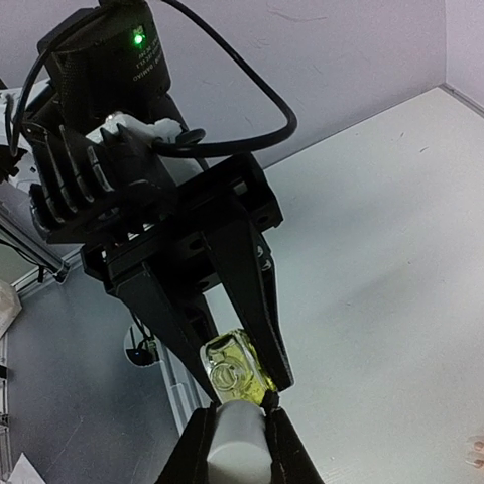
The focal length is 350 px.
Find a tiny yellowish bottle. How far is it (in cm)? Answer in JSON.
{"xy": [238, 377], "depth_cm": 13.3}
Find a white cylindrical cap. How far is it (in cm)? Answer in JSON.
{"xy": [240, 459], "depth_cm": 6.6}
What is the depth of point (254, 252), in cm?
14.8
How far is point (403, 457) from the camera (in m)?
0.351
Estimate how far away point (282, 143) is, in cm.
70.9
